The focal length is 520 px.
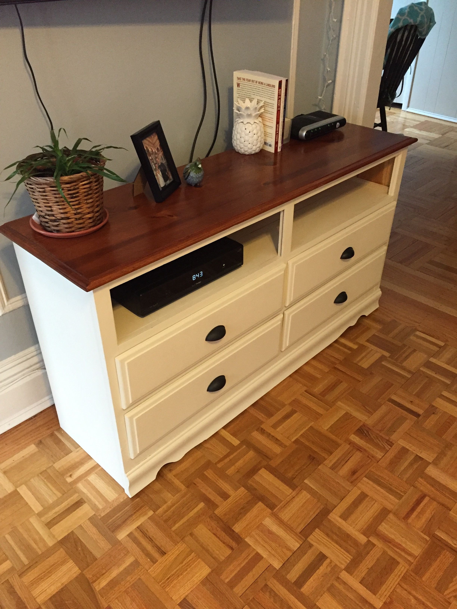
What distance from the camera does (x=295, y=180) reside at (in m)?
1.48

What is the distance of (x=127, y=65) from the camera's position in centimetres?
145

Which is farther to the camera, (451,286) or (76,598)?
(451,286)

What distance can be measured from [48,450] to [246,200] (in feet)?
3.13

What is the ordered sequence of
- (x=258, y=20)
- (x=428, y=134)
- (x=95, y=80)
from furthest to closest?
(x=428, y=134) > (x=258, y=20) > (x=95, y=80)

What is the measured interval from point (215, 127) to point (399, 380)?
3.61 feet

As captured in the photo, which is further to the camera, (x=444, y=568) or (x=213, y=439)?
(x=213, y=439)

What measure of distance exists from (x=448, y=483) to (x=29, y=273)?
1283mm

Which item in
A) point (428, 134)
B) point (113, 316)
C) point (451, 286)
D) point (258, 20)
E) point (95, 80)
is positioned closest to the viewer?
point (113, 316)

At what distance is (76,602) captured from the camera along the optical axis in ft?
3.91

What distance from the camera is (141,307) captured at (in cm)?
124

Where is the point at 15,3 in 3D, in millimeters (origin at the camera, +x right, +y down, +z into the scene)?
(-462, -654, 1118)

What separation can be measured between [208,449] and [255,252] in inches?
24.2

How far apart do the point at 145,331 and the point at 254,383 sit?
57cm

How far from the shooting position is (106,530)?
1346 mm

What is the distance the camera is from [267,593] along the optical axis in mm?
1211

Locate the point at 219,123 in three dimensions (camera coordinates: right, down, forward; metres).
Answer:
(-0.03, -0.63, 1.80)

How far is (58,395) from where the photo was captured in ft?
5.07

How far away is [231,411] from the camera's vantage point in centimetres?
166

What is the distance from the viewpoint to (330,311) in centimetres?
187

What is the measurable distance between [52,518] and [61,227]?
2.56 ft

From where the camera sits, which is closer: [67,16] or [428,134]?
[67,16]

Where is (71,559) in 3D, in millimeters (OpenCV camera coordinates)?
(-391, 633, 1279)
